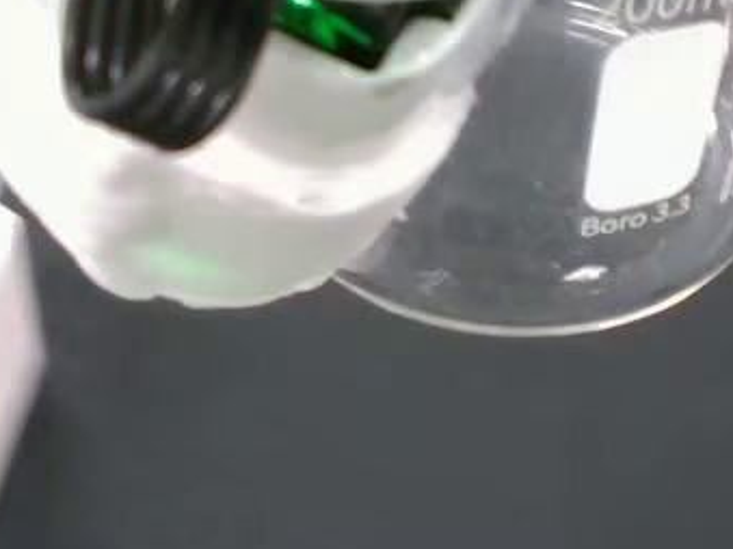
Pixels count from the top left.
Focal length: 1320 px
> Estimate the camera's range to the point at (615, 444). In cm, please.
36.9 cm
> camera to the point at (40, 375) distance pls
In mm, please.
367 mm
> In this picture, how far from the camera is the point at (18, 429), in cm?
34.7 cm
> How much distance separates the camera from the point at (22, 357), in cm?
34.1 cm
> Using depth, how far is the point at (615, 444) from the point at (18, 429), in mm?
162 mm
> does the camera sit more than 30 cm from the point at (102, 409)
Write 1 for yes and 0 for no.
1
